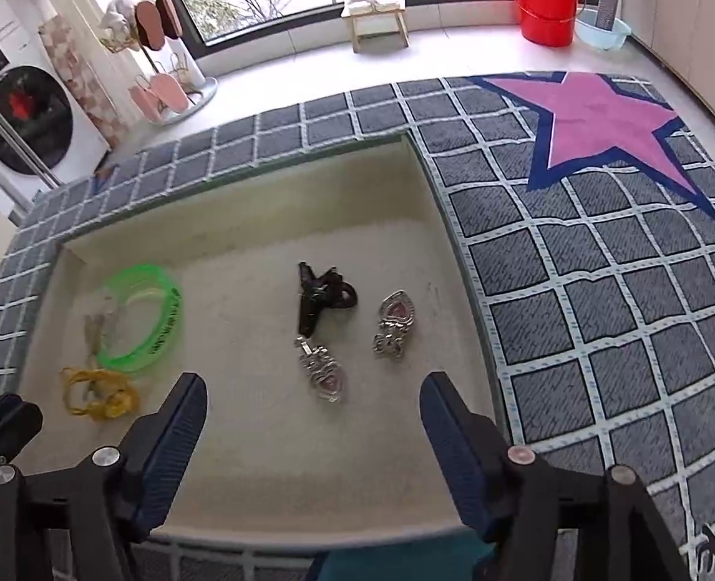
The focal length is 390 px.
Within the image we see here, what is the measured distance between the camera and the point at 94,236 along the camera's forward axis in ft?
0.82

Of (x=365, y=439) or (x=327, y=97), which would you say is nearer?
(x=365, y=439)

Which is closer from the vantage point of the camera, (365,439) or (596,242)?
(365,439)

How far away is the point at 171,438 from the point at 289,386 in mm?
108

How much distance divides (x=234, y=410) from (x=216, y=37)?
2.06 meters

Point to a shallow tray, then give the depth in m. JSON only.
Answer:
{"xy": [422, 206], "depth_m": 0.224}

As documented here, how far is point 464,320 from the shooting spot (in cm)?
17.6

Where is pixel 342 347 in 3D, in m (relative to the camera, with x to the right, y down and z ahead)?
(-0.008, 0.029, 0.193)

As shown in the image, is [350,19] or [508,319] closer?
[508,319]

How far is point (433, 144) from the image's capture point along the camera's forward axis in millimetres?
262

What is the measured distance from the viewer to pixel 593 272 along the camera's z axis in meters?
0.19

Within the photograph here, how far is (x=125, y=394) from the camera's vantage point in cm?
19.0

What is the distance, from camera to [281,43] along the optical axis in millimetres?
1579

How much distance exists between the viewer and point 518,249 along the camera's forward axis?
8.02 inches

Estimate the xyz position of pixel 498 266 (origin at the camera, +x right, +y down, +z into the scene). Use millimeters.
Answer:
(78, -13, 202)

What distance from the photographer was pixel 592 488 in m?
0.07

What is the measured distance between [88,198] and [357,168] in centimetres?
31.1

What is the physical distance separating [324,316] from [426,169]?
0.319 ft
